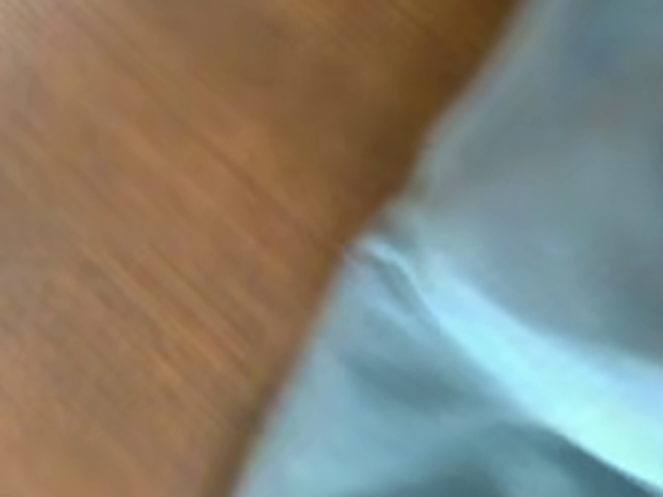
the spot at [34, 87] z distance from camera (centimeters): 19.9
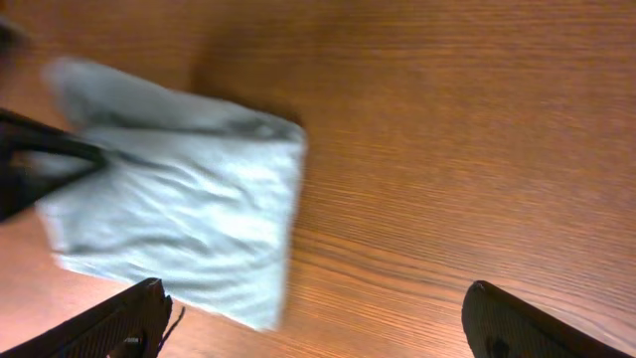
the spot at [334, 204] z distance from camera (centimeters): 26.3
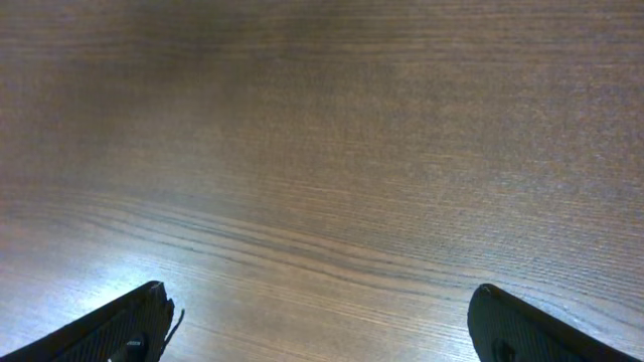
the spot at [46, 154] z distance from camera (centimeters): 33.9
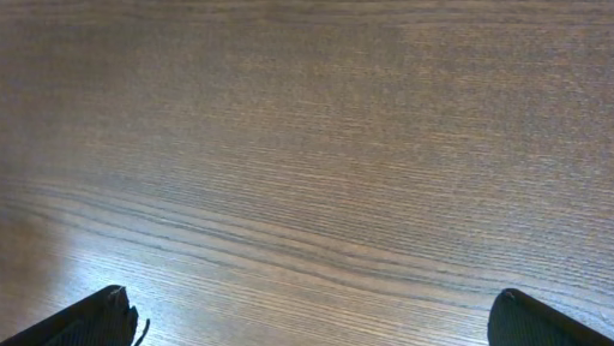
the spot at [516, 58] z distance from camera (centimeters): 22.0
